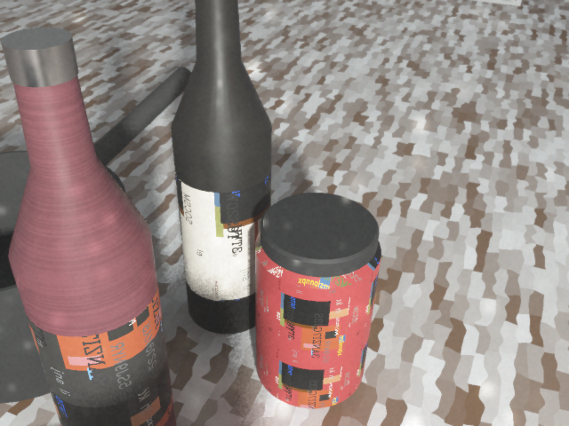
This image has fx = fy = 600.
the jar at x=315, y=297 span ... 16.5 cm
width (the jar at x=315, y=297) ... 8.5 cm
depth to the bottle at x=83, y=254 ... 30.0 cm
